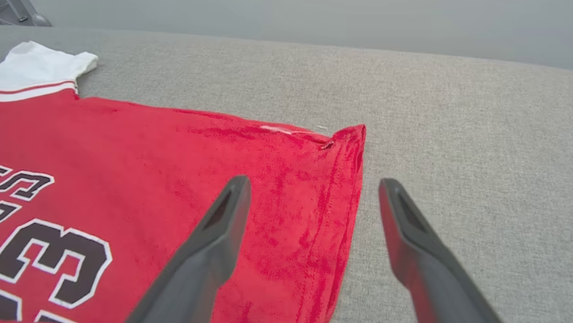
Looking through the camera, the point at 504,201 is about 22.9 cm away.
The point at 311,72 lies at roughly 34.9 cm from the camera.
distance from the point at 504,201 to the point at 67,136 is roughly 35.7 cm
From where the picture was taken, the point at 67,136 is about 28.8 cm away.
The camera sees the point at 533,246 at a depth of 20.7 cm.
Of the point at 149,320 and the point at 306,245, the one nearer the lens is the point at 149,320.
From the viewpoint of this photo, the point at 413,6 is 50.4 cm away.
